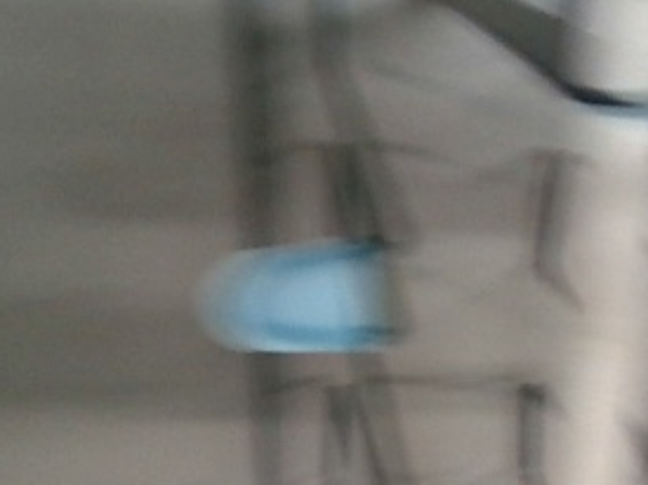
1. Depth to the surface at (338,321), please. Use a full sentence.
The camera sees the surface at (338,321) at a depth of 12.2in.
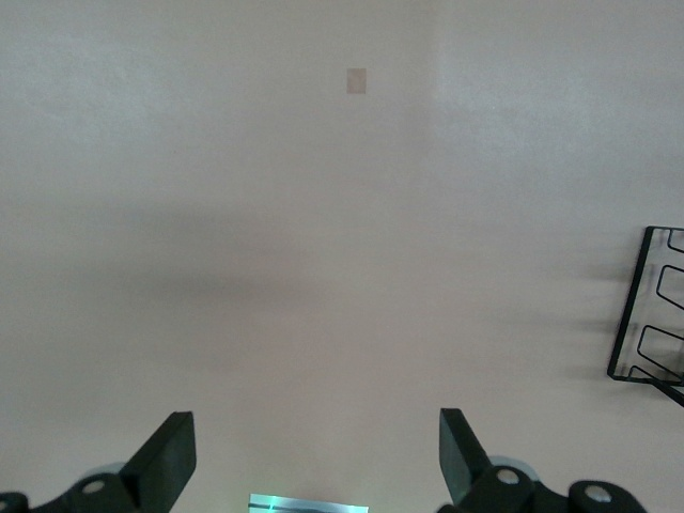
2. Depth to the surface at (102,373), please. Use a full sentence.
The camera sees the surface at (102,373) at a depth of 24.6in.
